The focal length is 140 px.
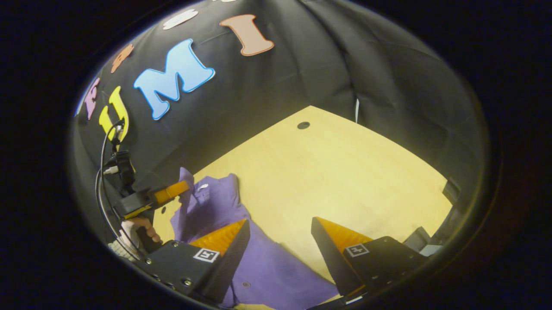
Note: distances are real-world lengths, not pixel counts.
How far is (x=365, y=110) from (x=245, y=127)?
59.5cm

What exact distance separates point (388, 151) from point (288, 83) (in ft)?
1.689

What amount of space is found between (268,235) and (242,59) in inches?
26.82

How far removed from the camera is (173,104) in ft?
1.335

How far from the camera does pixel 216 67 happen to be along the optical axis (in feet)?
1.278

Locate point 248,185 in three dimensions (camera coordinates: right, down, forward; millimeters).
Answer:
(-91, 99, 426)

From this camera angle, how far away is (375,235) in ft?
0.576

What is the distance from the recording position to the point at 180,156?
0.565 meters

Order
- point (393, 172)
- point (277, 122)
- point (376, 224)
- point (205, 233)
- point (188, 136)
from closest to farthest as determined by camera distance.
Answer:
point (376, 224) → point (393, 172) → point (205, 233) → point (188, 136) → point (277, 122)

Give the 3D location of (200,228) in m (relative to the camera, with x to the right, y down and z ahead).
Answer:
(-0.240, 0.251, 0.333)

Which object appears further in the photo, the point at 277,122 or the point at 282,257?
the point at 277,122

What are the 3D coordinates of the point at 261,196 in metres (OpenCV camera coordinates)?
(-0.042, 0.122, 0.371)

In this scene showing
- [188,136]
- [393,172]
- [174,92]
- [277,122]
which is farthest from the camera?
[277,122]

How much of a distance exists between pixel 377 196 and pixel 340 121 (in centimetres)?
34.4

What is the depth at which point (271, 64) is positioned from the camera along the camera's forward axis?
46.3 cm

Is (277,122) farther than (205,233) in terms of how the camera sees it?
Yes

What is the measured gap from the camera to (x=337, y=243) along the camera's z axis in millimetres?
80

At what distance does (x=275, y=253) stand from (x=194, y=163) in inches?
23.88

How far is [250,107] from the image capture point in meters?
0.560

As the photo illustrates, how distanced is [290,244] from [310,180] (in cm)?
18.7

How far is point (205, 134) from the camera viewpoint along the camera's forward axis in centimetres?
55.4

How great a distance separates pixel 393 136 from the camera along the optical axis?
46.4 cm

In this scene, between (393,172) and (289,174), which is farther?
(289,174)
